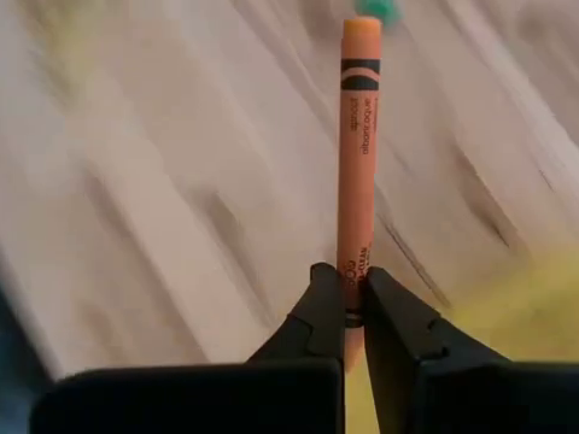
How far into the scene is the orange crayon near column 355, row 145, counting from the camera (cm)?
About 8.8 cm

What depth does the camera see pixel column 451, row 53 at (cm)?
About 18.3 cm

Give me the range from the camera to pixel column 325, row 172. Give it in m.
About 0.200 m

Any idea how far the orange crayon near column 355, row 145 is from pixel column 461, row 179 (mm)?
About 117 mm

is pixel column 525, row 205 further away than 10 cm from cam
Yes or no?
Yes

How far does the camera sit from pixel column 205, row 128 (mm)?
About 216 mm

